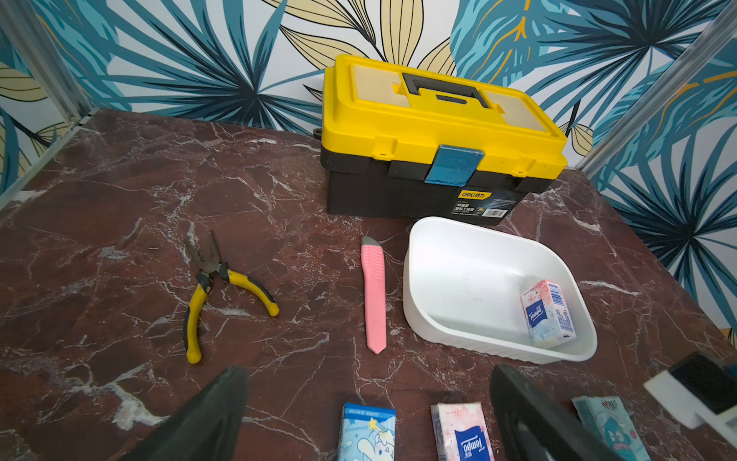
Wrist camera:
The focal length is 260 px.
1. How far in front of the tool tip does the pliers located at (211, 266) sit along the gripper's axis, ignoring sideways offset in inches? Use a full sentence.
The along-axis distance from the fingertips to the pliers located at (211, 266) works out to 8.2 in.
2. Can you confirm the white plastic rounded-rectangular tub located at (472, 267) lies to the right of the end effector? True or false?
True.
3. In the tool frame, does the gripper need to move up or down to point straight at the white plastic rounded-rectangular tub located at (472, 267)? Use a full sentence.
In gripper coordinates, pointing straight at the white plastic rounded-rectangular tub located at (472, 267) requires the gripper to move down.
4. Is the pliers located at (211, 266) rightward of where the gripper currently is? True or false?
False.
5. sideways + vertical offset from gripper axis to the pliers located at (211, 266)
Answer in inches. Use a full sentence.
Aligning the claw with the pliers located at (211, 266) in the tool frame takes 7.7 in to the left and 3.8 in down.
